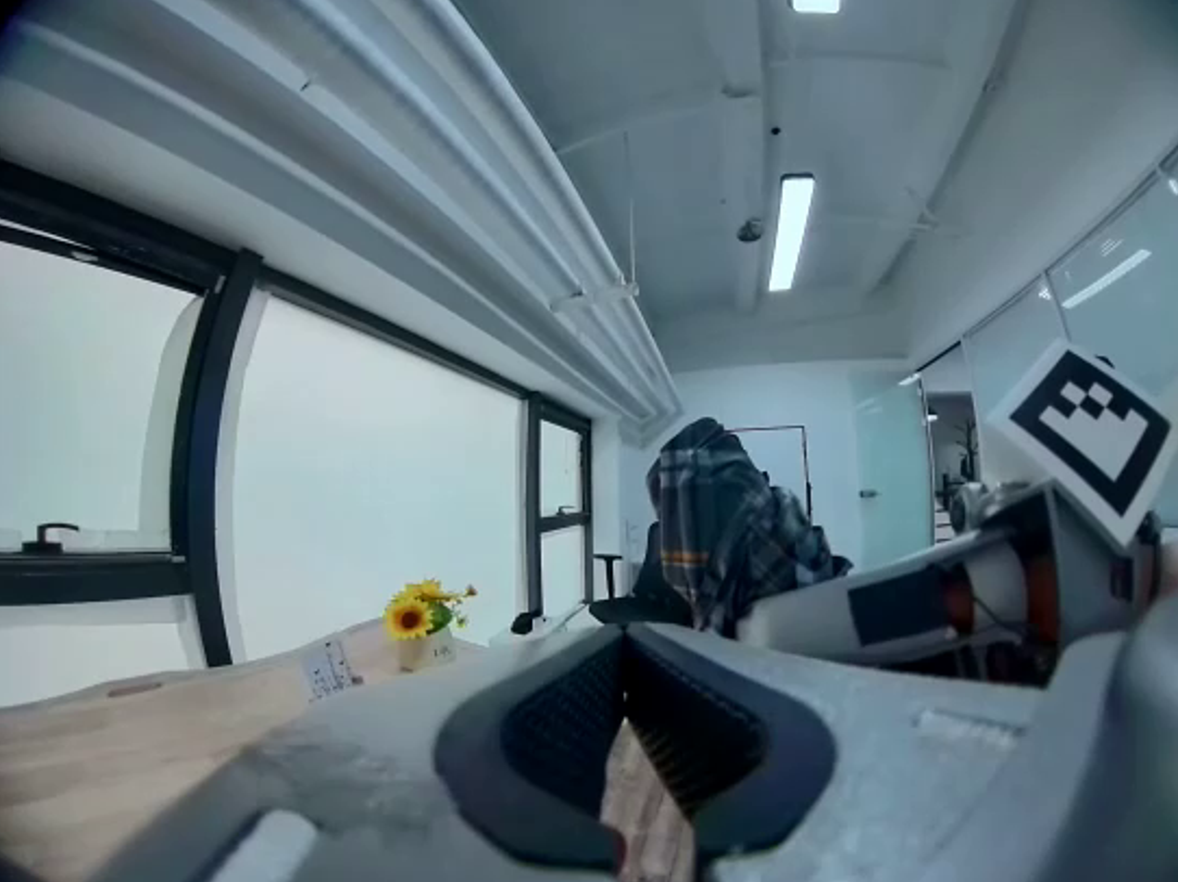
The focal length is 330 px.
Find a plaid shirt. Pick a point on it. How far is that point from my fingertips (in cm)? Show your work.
Where the fingertips would meet: at (633, 605), depth ≈ 11.0 cm
Plaid shirt: at (742, 539), depth ≈ 14.0 cm
Forward = object depth - fingertip depth = 14.0 - 11.0 = 3.0 cm
Right of the fingertips ≈ 5.1 cm
Down from the fingertips ≈ -1.5 cm
Total distance = √(forward² + right² + down²) = √(3.0² + 5.1² + (-1.5)²) = 6.1 cm
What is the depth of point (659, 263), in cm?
287.5
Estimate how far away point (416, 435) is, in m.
1.328
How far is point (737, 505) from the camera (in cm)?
14.7
